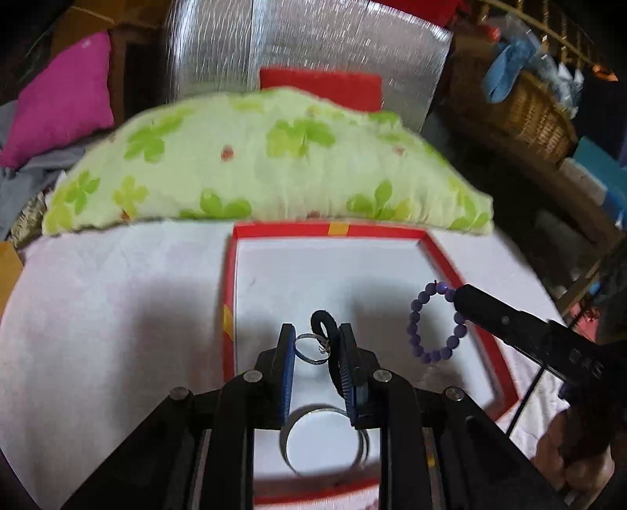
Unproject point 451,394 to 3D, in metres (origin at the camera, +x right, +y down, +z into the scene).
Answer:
(0.048, 0.044, 0.065)

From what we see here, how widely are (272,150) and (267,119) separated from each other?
0.241 ft

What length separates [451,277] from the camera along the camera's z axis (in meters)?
0.277

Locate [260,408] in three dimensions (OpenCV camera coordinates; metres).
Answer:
(-0.019, 0.048, 0.073)

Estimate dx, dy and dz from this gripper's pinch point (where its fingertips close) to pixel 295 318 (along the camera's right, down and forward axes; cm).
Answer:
(-1.6, 1.0, 8.9)

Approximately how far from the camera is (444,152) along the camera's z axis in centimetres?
84.5

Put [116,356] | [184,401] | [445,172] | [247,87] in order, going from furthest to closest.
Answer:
1. [247,87]
2. [445,172]
3. [116,356]
4. [184,401]

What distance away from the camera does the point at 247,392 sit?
72 millimetres

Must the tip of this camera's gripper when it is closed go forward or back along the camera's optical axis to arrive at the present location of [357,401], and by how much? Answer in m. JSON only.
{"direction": "back", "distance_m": 0.057}

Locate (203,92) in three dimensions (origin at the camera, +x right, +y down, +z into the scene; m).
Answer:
(-0.390, -0.627, 0.617)

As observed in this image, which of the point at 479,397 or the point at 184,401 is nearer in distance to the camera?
the point at 184,401

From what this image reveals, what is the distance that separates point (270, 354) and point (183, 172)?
27.4cm

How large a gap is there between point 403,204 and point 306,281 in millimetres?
213

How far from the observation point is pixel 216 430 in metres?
0.053

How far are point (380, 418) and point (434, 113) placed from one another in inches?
41.60

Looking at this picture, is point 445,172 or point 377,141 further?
point 445,172

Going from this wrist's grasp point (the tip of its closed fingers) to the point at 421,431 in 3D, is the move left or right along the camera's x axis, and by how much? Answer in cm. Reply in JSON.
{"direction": "right", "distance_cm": 3.1}

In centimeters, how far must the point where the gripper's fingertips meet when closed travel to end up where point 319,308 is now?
10.0

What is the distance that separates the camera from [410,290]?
0.878ft

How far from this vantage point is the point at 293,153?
11.58 inches

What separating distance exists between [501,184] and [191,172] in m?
1.079

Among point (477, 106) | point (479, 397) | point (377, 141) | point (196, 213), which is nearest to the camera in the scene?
point (479, 397)

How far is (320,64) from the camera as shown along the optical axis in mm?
598

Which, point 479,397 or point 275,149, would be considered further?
point 275,149

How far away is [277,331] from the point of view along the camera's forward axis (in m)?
0.207

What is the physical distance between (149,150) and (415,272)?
1.323 ft

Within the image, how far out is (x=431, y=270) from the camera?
0.301 meters
